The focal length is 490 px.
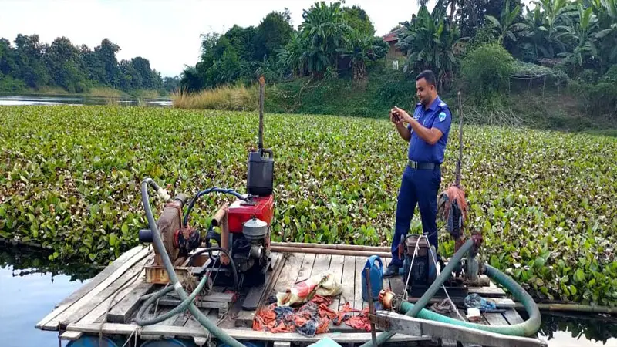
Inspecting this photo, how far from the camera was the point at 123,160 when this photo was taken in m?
7.73

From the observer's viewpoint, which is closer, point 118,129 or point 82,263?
point 82,263

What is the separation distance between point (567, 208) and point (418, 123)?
399cm

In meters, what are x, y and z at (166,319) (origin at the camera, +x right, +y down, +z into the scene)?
(-0.81, 0.84, 2.78)

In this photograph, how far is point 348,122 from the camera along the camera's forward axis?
17.8 meters

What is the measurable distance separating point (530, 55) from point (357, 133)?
15531 millimetres

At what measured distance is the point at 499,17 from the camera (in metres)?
25.2

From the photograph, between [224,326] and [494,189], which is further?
[494,189]

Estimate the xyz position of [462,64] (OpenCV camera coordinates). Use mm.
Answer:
(7230, -5128, 22844)

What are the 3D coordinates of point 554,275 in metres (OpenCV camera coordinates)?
(2.22, 0.92, 4.37)

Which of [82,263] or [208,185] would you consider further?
[208,185]

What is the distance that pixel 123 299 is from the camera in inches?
121

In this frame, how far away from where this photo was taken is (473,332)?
7.51 ft

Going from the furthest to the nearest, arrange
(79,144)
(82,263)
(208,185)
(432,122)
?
(79,144) > (208,185) > (82,263) > (432,122)

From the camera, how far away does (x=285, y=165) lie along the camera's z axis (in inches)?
320

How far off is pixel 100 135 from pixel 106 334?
9284 millimetres

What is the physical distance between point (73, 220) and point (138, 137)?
5.64 meters

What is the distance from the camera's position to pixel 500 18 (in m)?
25.0

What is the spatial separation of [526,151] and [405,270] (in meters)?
8.82

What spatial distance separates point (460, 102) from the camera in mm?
3256

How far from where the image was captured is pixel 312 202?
6.07 metres

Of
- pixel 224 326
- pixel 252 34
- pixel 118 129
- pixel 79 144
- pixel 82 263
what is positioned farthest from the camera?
pixel 252 34

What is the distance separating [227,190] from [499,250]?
109 inches
